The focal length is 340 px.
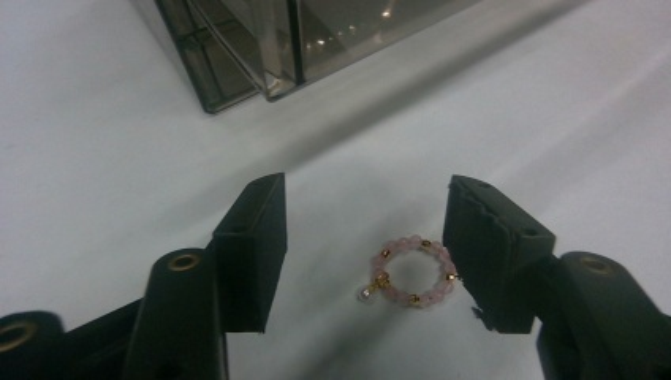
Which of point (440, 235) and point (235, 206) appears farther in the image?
point (440, 235)

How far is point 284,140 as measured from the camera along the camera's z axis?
0.491 feet

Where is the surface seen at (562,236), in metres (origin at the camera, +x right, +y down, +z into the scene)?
(0.085, 0.017, 0.128)

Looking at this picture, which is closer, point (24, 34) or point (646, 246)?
point (646, 246)

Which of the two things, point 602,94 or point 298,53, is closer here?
point 298,53

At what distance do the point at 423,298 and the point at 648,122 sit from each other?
137 millimetres

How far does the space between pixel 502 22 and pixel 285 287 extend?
0.598 feet

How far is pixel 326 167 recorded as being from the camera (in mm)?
143

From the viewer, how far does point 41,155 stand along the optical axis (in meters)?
0.145

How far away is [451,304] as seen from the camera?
0.382ft

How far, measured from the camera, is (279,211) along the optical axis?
0.313 feet

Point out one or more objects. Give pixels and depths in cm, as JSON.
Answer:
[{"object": "tiny charm", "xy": [410, 271], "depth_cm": 12.2}]

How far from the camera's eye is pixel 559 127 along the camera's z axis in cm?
15.4

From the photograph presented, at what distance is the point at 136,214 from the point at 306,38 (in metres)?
0.108

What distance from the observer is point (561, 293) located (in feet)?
0.208

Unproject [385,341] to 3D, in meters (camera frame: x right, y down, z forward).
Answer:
(0.016, 0.049, 0.111)

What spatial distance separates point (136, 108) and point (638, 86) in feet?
0.788

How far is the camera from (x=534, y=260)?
0.071 metres
